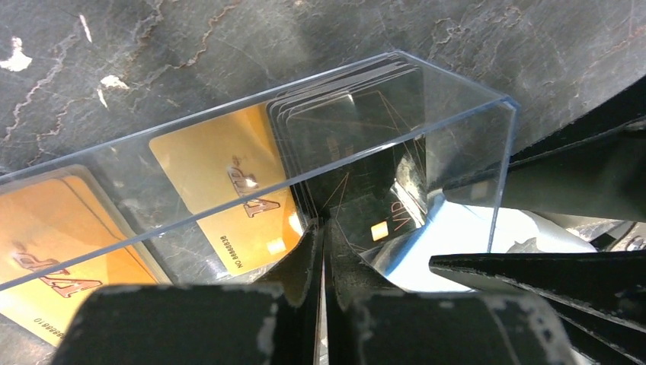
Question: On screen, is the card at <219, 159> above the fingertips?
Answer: yes

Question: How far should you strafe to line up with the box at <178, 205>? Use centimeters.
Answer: left by 6 centimetres

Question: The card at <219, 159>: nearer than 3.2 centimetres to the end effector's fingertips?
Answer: no

